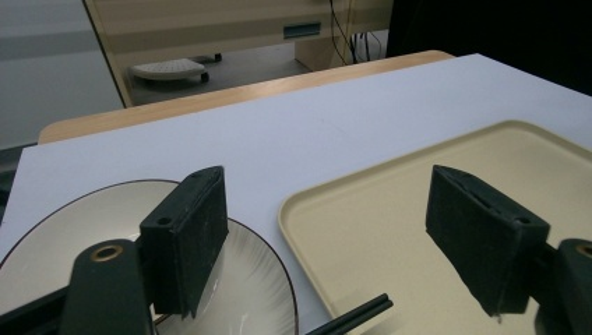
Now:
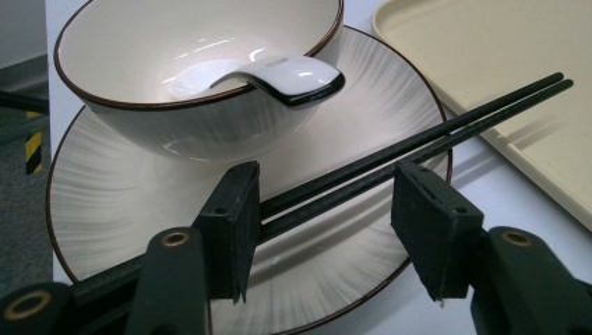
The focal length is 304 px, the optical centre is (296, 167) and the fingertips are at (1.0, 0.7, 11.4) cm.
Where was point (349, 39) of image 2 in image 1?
[249, 238]
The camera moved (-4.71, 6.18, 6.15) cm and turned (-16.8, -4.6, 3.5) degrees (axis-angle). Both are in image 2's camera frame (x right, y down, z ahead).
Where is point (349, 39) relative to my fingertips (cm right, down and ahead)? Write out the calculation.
In image 1: (249, 238)
Lens distortion: small
With the camera's turn undone = (249, 238) rotated by (16.8, 4.6, -3.5) degrees = (276, 149)
Parallax in y = 149 - 39 = 110 px
Pixels from centre = 149 - 167 = -18 px
Depth = (focal length × move down - pixels from centre × move ahead) / parallax = (304 × 6.18 - (-18) × 6.15) / 110 = (1878.72 - (-110.7)) / 110 = 1989.42 / 110 = 18.1 cm
Right of the camera = (x - centre x) × depth / focal length = (349 - 296) × 18.1 / 304 = 3.2 cm
Down from the camera = (y - centre y) × depth / focal length = (39 - 167) × 18.1 / 304 = -7.6 cm
From the fingertips = (right, down, depth) - fingertips = (3.2, -7.6, 18.1) - (1.0, 0.7, 11.4) = (2.2, -8.3, 6.7) cm
Is that point where the fingertips would close? no
